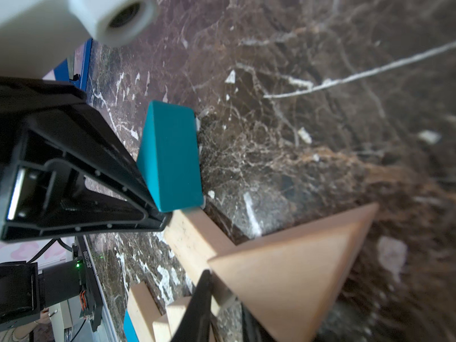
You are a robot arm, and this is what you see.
What distance lies between the tan triangle @ (x=280, y=285) and the tips of the gripper?
[A] 8cm
[B] 3cm
[C] 5cm
[D] 12cm
Answer:
C
